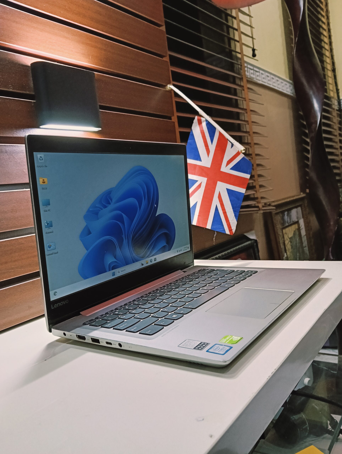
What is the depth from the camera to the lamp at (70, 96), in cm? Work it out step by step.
Edges: (35, 96), (97, 96)
Real size parallel to the image plane ≈ 9.7 cm
Apparent size = 97 − 35 = 62 px
Focal length ≈ 350 px
Distance = focal length × real size / apparent size = 350 × 9.7 / 62 = 54.8 cm
